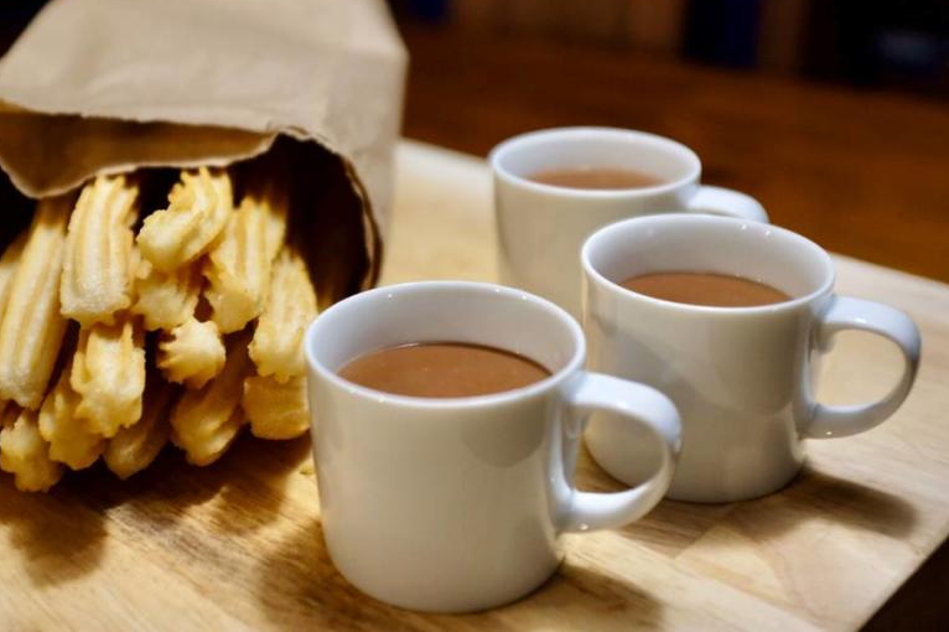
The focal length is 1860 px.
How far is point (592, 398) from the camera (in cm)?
45.5
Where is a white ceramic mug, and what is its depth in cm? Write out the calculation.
Pixel: (465, 452)
Edge pixels: (312, 441), (673, 456)
Span in pixels = sqrt((673 - 312)**2 + (456 - 441)**2) = 361 px
Real span ~ 8.9 cm
Distance = focal length * real span / span in pixels = 1860 * 8.9 / 361 = 45.9 cm
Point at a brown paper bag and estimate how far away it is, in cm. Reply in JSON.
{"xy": [170, 99], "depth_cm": 59.3}
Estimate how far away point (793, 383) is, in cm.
49.5
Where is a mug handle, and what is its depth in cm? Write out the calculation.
Pixel: (638, 412)
Edge pixels: (602, 528), (631, 382)
Span in pixels = sqrt((631 - 602)**2 + (528 - 382)**2) = 149 px
Real span ~ 3.7 cm
Distance = focal length * real span / span in pixels = 1860 * 3.7 / 149 = 46.2 cm
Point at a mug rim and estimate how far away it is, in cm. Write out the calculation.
Pixel: (446, 402)
Edge pixels: (305, 347), (585, 350)
Span in pixels = sqrt((585 - 305)**2 + (350 - 347)**2) = 280 px
Real span ~ 6.8 cm
Distance = focal length * real span / span in pixels = 1860 * 6.8 / 280 = 45.2 cm
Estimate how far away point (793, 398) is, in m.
0.498
